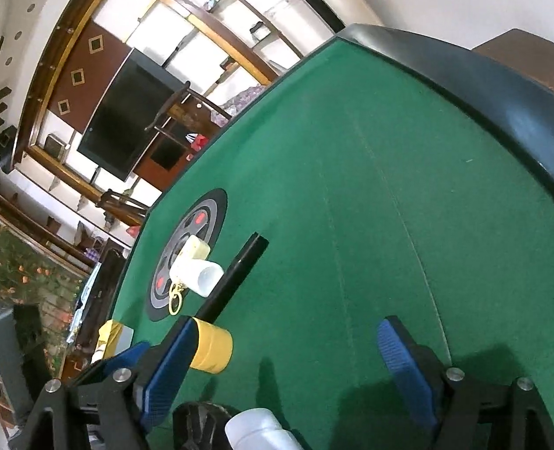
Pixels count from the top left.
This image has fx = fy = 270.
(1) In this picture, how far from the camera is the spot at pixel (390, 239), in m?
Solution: About 0.148 m.
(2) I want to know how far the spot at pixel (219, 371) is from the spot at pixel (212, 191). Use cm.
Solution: It comes to 31.7 cm.
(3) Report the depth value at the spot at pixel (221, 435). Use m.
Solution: I'd estimate 0.124 m.
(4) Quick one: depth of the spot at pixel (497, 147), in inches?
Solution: 4.7 in.
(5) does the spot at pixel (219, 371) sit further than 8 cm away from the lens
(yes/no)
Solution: Yes.
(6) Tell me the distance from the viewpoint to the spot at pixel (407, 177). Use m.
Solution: Close to 0.164 m.
